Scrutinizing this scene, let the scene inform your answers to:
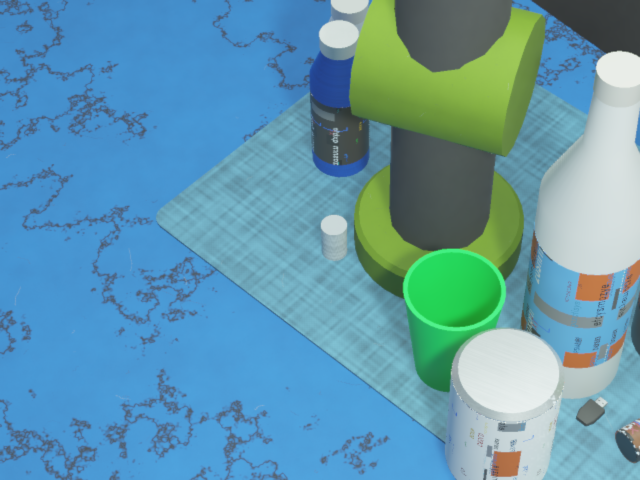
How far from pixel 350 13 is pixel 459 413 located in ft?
1.16

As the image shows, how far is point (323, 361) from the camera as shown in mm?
1138

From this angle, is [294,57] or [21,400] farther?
[294,57]

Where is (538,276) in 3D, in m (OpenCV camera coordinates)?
(0.148, 0.025, 1.030)

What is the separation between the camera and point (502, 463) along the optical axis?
1.02 meters

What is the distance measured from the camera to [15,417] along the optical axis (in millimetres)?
1113

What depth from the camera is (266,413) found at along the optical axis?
3.643 feet

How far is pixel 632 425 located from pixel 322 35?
1.213 ft

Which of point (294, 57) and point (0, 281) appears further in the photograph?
point (294, 57)

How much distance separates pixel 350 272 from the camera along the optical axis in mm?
1186

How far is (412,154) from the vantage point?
107.9cm

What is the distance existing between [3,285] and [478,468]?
0.41 m

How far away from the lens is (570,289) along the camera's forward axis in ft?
3.32

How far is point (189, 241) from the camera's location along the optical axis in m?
1.21

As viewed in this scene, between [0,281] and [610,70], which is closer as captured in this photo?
[610,70]

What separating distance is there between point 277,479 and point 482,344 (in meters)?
0.18

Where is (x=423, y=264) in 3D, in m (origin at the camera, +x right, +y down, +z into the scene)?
(0.073, 0.017, 1.077)
